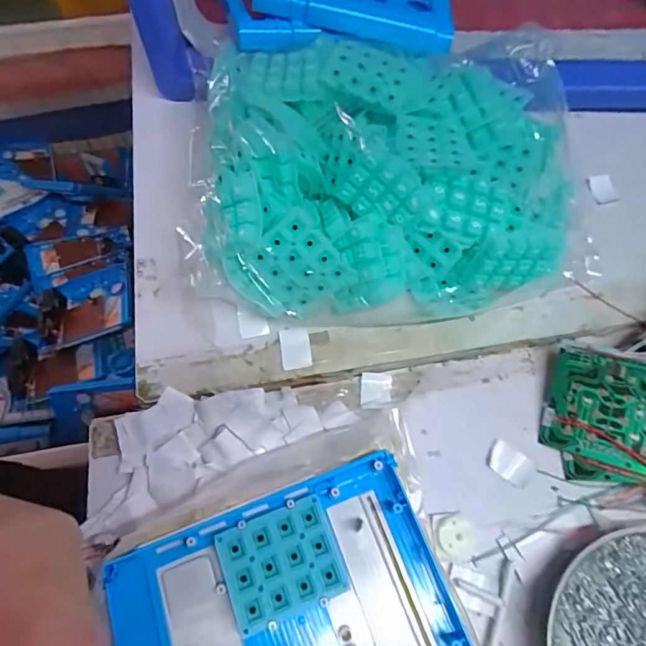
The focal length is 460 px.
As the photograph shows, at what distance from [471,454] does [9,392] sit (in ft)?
2.575

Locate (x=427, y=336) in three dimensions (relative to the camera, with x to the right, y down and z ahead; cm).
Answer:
(7.4, 0.9, 32.4)

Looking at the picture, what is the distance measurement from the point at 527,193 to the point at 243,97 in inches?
8.42

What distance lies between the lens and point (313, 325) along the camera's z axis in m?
0.327

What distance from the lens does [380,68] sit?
327 millimetres

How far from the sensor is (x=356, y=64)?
12.96 inches

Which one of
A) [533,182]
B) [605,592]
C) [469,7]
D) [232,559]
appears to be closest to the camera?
[232,559]

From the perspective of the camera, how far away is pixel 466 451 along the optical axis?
1.003 feet

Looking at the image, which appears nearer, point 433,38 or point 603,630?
point 603,630

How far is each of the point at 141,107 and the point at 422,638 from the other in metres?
0.465

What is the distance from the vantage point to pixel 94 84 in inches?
36.73

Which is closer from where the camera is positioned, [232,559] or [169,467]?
[232,559]

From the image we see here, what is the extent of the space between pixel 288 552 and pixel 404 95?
0.308 metres

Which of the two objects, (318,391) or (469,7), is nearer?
(318,391)

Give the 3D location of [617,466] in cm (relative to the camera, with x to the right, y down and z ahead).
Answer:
(18.6, 9.1, 28.8)

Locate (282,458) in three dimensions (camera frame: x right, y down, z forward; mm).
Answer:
(-25, 83, 280)

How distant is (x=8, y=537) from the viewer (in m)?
0.160

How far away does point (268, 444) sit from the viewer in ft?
0.965

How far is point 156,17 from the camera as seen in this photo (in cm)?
47.4

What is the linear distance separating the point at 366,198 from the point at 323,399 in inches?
5.57

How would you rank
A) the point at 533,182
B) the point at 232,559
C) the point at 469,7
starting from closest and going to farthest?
1. the point at 232,559
2. the point at 533,182
3. the point at 469,7

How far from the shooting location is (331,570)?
243mm

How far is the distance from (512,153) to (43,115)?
106.5cm
